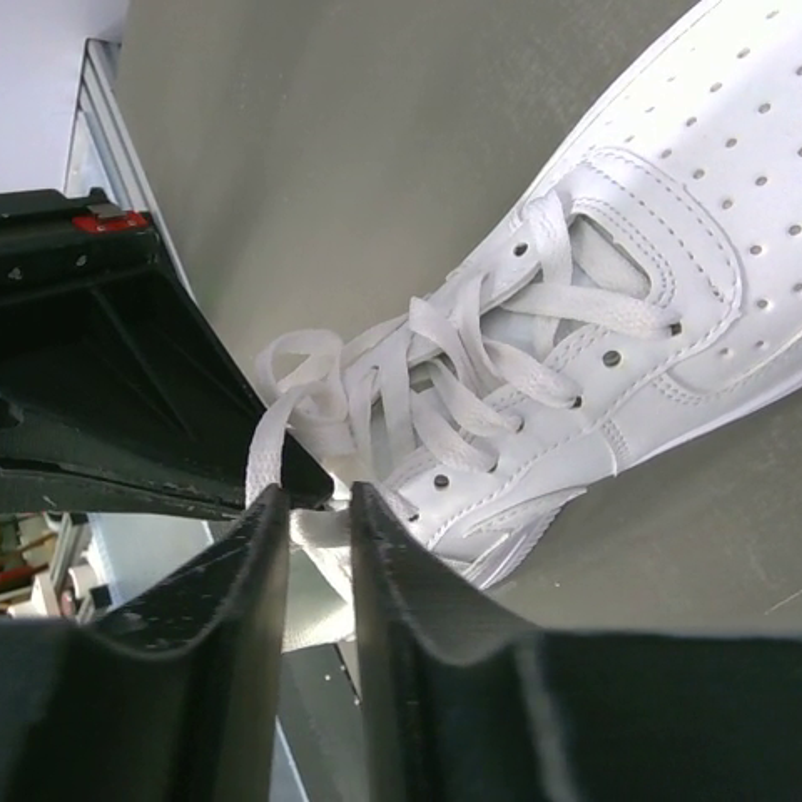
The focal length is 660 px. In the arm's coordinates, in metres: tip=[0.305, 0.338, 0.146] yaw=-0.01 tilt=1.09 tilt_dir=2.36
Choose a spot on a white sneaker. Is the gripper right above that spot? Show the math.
White sneaker: at (672, 283)
Spot straight below the gripper: (421, 471)
Error right in the image ≈ 0.046 m
Error up in the image ≈ 0.048 m
Image right, in the arm's axes = (cos(yaw), sin(yaw)) = (cos(-0.01), sin(-0.01)) = (1.000, -0.010)
Image up, in the arm's axes = (-sin(yaw), cos(yaw)) = (0.010, 1.000)
Move = error right · image right + error up · image up = 0.046 · (1.000, -0.010) + 0.048 · (0.010, 1.000) = (0.046, 0.048) m
Goal = tip + move = (0.305, 0.338) + (0.046, 0.048) = (0.351, 0.386) m
Length of the move = √(0.046² + 0.048²) = 0.066 m
Lined up (within 0.02 m)? 0.066 ≥ 0.02, so no
